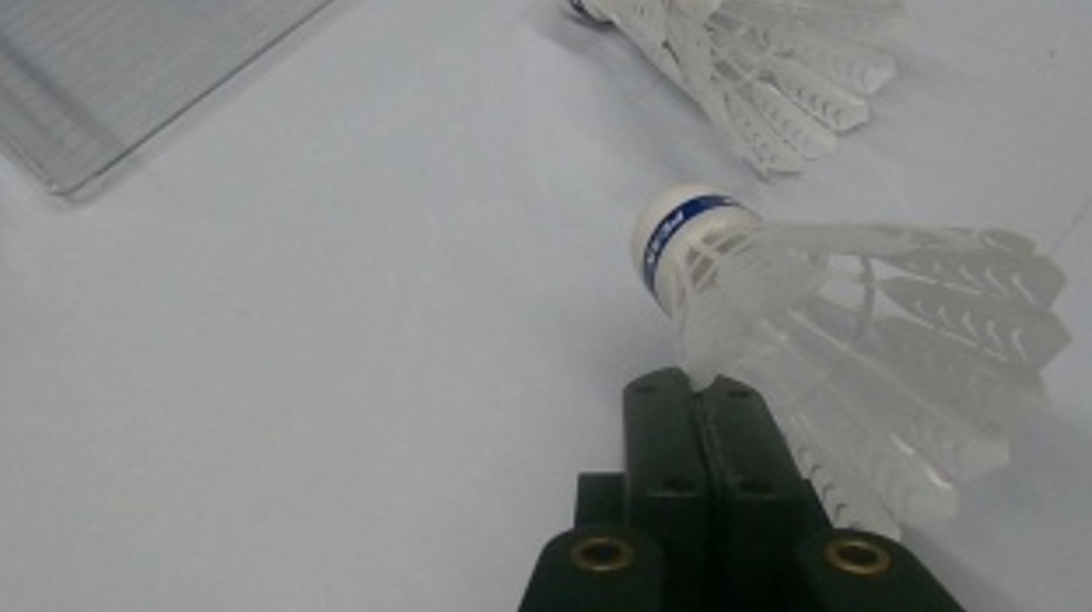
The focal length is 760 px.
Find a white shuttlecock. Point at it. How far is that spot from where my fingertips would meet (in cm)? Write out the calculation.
Where the fingertips would meet: pixel (685, 460), depth: about 11.2 cm
White shuttlecock: pixel (838, 330), depth: about 13.5 cm
Forward = object depth - fingertip depth = 13.5 - 11.2 = 2.3 cm
Right of the fingertips: about 2.9 cm
Down from the fingertips: about -2.2 cm
Total distance = sqrt(forward^2 + right^2 + down^2) = sqrt(2.3^2 + 2.9^2 + (-2.2)^2) = 4.3 cm
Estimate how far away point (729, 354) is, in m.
0.126
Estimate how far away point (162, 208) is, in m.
0.235
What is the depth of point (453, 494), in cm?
17.5
